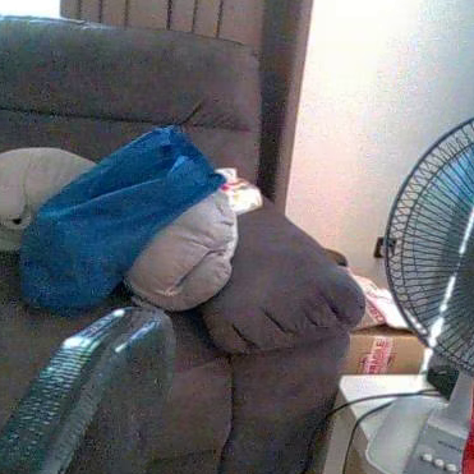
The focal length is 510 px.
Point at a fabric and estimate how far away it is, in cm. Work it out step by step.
Position in the image: (88, 233)
Opposite edges: (26, 299), (188, 140)
Apparent size = sqrt((188 - 26)^2 + (299 - 140)^2) = 227 px
Actual size ≈ 41.1 cm
Distance from the camera = focal length * actual size / apparent size = 510 * 41.1 / 227 = 92.3 cm
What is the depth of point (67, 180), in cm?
102.5
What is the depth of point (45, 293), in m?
0.84
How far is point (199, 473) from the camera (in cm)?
98.4
